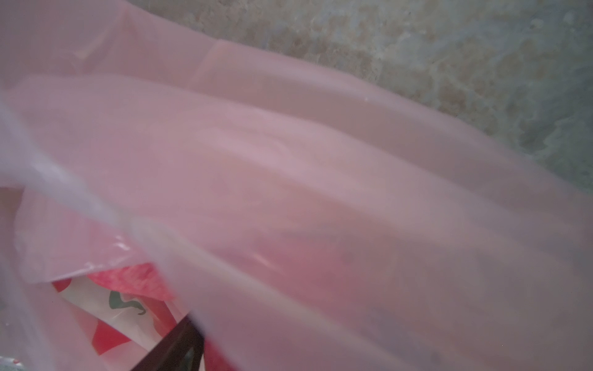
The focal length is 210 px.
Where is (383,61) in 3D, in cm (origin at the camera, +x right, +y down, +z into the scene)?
(5.9, -7.6, 12.8)

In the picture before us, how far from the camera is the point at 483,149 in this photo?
12.4cm

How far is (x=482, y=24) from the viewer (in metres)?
0.121

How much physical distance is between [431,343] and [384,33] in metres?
0.177

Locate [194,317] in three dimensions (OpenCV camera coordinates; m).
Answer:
(-0.038, 0.047, 0.085)

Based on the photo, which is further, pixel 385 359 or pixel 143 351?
pixel 143 351

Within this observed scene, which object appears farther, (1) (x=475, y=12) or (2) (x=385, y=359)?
(1) (x=475, y=12)

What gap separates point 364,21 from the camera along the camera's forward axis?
0.419ft

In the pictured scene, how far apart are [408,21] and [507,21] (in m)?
0.054

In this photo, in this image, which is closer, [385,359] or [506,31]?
[385,359]

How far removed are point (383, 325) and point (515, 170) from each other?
122 mm

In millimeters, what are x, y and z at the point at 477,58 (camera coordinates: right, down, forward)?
(111, -74, 122)

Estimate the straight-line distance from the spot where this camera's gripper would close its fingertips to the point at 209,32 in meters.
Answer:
0.163

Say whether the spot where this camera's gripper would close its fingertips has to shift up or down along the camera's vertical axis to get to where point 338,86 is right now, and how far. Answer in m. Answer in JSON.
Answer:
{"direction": "up", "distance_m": 0.113}

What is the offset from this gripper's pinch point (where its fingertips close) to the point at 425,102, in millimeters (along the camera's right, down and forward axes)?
(83, -102, 31)

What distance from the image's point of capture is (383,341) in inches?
3.20

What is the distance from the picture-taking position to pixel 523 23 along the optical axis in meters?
0.119

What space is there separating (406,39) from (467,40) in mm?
34

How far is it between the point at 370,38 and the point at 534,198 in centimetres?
13.1

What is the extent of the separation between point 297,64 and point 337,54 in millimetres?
25

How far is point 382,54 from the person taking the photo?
0.418ft

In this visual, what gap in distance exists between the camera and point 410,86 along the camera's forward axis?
0.416 feet

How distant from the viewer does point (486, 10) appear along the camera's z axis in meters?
0.121

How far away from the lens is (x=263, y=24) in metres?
0.133

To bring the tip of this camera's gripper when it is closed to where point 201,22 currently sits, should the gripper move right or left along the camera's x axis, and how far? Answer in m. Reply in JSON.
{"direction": "left", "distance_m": 0.058}
